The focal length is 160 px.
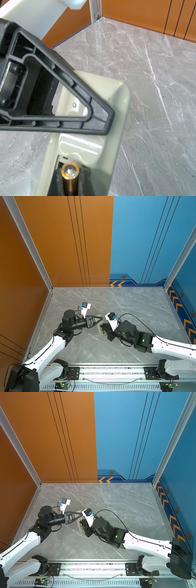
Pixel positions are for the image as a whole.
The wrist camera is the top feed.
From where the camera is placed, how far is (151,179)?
31.2 cm

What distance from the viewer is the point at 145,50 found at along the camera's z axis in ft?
1.80

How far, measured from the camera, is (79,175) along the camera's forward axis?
0.09 meters

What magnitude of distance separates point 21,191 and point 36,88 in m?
0.28

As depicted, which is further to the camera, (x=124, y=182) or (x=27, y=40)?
(x=124, y=182)

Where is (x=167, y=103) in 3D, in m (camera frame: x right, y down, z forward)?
(0.165, 0.012, 0.412)

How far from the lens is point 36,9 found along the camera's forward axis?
0.383 feet

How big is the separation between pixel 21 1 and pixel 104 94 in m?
0.09

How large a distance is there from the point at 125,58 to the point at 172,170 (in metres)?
0.33

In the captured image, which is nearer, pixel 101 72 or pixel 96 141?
pixel 96 141

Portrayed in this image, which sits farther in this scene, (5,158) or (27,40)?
(5,158)

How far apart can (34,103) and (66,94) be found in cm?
3.6

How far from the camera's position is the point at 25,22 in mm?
117

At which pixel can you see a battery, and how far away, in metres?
(69, 173), 0.087 metres

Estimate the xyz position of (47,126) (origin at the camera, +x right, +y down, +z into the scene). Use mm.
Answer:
(-33, 17, 97)

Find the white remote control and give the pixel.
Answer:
[98, 146]

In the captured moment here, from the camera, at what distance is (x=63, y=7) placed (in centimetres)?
13.4

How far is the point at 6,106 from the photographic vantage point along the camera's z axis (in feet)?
0.31

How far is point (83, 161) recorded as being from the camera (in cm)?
10.1
